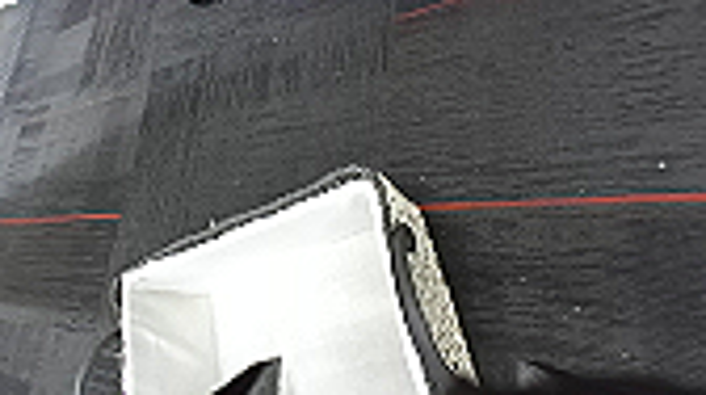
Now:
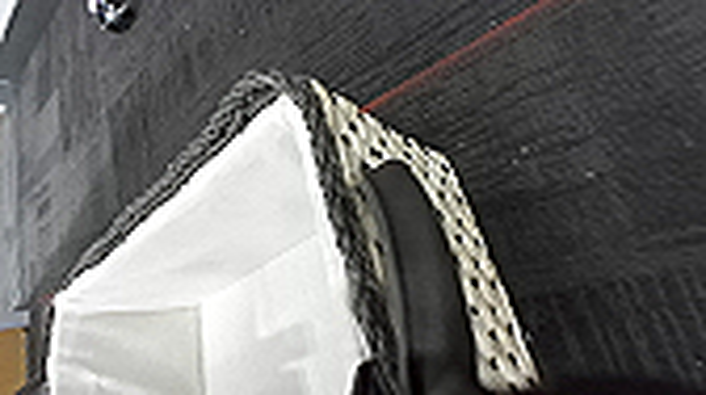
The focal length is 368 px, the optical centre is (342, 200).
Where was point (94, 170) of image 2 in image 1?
[114, 120]
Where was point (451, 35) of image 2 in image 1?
[542, 184]
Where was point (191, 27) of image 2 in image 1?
[279, 41]
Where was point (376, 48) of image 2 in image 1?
[468, 159]
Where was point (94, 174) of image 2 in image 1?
[113, 124]
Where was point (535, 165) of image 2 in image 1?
[580, 326]
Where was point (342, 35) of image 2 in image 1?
[439, 131]
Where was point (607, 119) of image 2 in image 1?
[651, 316]
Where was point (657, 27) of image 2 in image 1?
out of view
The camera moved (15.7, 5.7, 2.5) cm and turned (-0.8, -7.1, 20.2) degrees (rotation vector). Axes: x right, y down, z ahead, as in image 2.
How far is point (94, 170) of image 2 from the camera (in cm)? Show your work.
In image 1: (114, 120)
Lens distortion: small
Corrected for the turn = (114, 120) rotated by (0.8, 7.1, -20.2) degrees = (159, 191)
Parallax in x = 159 − 94 = 65 px
Pixels from centre = 159 − 342 = -183 px
Depth = (focal length × move right − pixels from centre × move ahead) / parallax = (368 × 15.7 − (-183) × 2.5) / 65 = (5777.6 − (-457.5)) / 65 = 6235.1 / 65 = 95.9 cm
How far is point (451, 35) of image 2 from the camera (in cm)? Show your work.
In image 1: (542, 184)
Lens distortion: small
Corrected for the turn = (542, 184) rotated by (0.8, 7.1, -20.2) degrees = (584, 96)
Parallax in x = 584 − 451 = 133 px
Pixels from centre = 584 − 342 = 242 px
Depth = (focal length × move right − pixels from centre × move ahead) / parallax = (368 × 15.7 − 242 × 2.5) / 133 = (5777.6 − 605) / 133 = 5172.6 / 133 = 38.9 cm
